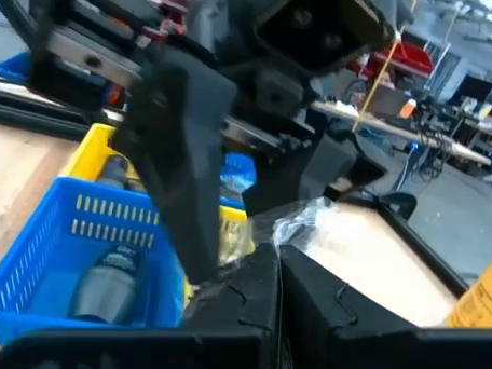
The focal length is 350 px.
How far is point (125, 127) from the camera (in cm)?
13.8
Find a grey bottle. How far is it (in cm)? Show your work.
Position in the image: (103, 282)
Edges: (81, 277), (136, 291)
Size in the image = √((136 − 81)² + (291 − 277)²) = 57 px
Actual size ≈ 4.0 cm
Depth = focal length × actual size ÷ size in the image = 350 × 4.0 ÷ 57 = 24.6 cm
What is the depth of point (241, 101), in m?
0.159
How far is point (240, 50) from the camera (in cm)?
14.8
